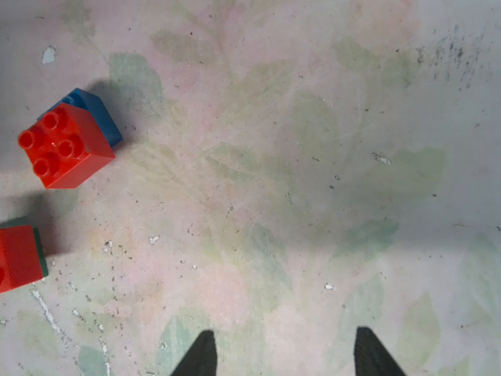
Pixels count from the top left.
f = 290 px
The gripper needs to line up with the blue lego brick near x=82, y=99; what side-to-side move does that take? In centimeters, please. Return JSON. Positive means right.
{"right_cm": -11.9}

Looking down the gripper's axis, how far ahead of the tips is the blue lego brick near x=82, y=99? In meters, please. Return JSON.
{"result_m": 0.111}

